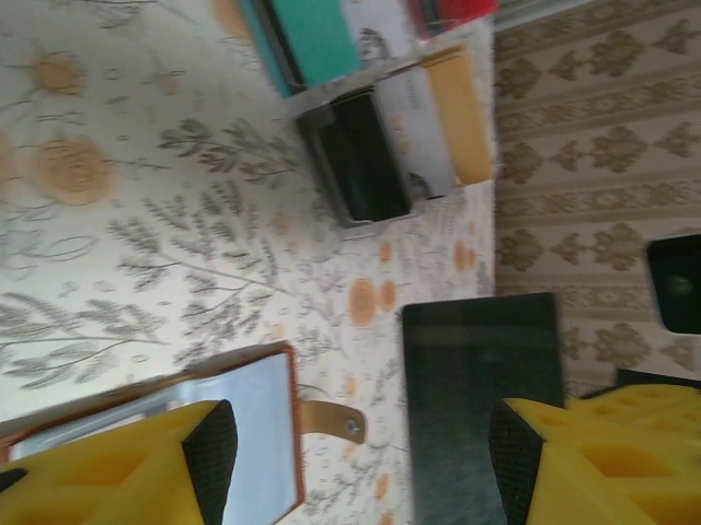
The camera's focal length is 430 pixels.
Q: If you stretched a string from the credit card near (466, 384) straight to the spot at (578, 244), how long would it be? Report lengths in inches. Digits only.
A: 23.7
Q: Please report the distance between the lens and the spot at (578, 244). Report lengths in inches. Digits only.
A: 24.8
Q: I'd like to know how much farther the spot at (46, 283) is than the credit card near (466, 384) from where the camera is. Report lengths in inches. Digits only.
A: 1.9
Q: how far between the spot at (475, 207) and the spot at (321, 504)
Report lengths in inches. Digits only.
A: 16.2
